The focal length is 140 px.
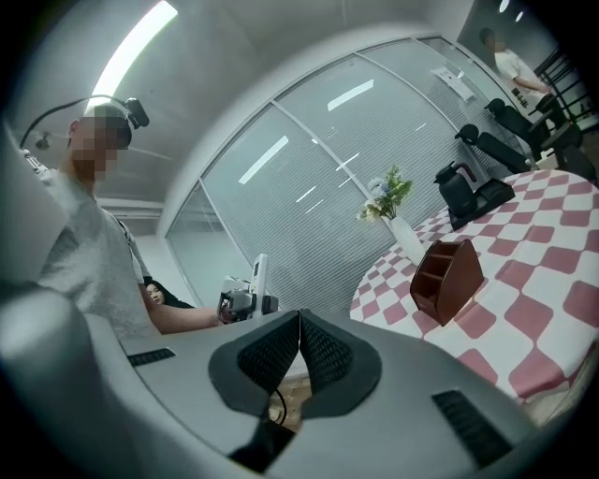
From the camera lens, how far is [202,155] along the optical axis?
129.4cm

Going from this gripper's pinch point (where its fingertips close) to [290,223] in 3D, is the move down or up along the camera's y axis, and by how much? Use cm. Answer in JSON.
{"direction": "up", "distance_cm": 18.6}

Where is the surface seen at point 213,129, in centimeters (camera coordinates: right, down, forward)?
(-99.2, -126.9, 122.2)

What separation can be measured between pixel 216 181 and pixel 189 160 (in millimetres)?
652

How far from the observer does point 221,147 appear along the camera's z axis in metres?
1.185

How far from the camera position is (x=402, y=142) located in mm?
782

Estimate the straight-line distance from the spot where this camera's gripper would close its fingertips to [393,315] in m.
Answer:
0.394

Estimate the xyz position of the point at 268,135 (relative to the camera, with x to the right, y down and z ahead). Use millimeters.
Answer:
(-288, -935, 1073)

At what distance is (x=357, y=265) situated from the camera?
97.8 cm

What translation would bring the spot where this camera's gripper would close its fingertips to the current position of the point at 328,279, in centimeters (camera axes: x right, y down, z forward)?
(22.3, 24.4, 93.6)

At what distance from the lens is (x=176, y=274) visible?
150.9cm

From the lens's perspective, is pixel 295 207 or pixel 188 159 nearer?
pixel 295 207

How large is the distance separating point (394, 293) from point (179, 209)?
7.174ft

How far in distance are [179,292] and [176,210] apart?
1.047 metres

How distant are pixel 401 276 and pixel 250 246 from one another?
1105 mm

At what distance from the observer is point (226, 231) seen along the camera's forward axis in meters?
1.229

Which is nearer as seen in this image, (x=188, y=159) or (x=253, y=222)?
(x=253, y=222)

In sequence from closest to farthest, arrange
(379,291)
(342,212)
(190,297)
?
1. (379,291)
2. (342,212)
3. (190,297)

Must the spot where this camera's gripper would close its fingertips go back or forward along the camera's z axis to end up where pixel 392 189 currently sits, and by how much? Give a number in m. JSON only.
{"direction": "forward", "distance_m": 0.286}

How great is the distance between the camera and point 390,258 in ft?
2.284

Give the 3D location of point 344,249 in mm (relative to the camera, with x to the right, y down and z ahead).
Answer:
(320, 66, 994)

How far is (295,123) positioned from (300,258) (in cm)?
114.0

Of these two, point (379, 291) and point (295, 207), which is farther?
point (295, 207)

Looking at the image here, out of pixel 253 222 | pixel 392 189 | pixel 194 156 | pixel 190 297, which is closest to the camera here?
pixel 392 189

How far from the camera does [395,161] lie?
823 mm

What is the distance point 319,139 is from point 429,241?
3.277ft

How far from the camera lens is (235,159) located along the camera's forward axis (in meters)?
1.180
